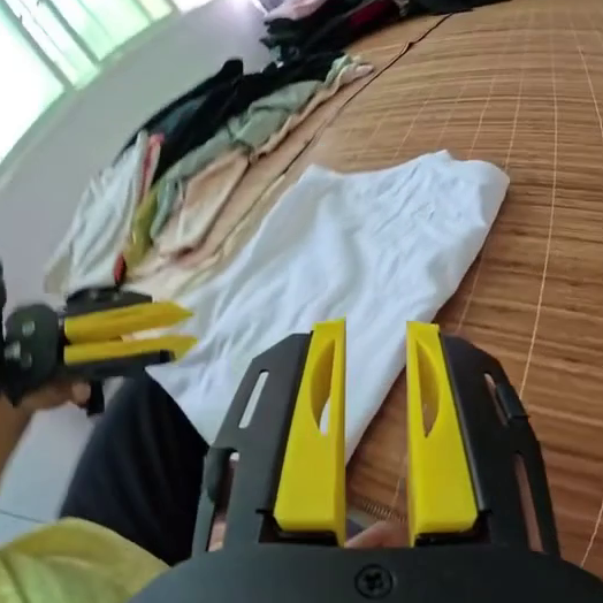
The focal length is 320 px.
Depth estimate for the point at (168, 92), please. Around 2.077 m
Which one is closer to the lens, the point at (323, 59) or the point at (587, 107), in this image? The point at (587, 107)
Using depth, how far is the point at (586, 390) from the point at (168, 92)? Around 2.774 m
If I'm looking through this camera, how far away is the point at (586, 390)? Around 0.190 m
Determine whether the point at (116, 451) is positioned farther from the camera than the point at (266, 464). Yes
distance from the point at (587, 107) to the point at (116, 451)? Around 1.004 m
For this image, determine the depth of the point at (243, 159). Around 0.901 m
